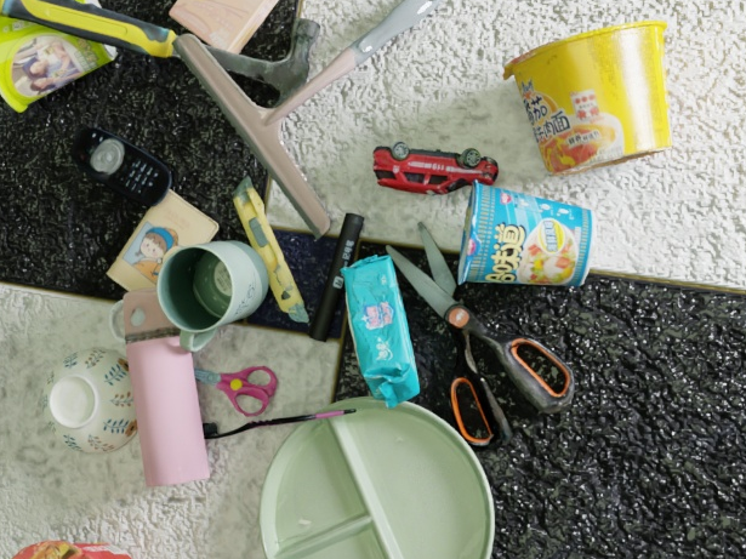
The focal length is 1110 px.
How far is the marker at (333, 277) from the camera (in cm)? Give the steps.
Opposite edges: (357, 214), (316, 340)
Physical span across the line of sight ≈ 13.2 cm
Span in the image = √((357 - 316)² + (340 - 214)²) = 133 px
Depth = focal length × physical span / span in the image = 1110 × 13.2 / 133 = 110.2 cm
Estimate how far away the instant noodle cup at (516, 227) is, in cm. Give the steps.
Opposite edges: (462, 234), (593, 233)
Physical span across the line of sight ≈ 11.9 cm
Span in the image = √((593 - 462)² + (234 - 233)²) = 131 px
Depth = focal length × physical span / span in the image = 1110 × 11.9 / 131 = 100.8 cm
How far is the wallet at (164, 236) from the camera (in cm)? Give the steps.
Opposite edges: (119, 285), (196, 208)
Physical span across the line of sight ≈ 11.6 cm
Span in the image = √((196 - 119)² + (285 - 208)²) = 109 px
Depth = focal length × physical span / span in the image = 1110 × 11.6 / 109 = 118.1 cm
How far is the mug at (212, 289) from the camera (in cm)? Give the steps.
Opposite edges: (156, 293), (267, 293)
Physical span across the line of sight ≈ 11.0 cm
Span in the image = 267 - 156 = 111 px
Depth = focal length × physical span / span in the image = 1110 × 11.0 / 111 = 110.0 cm
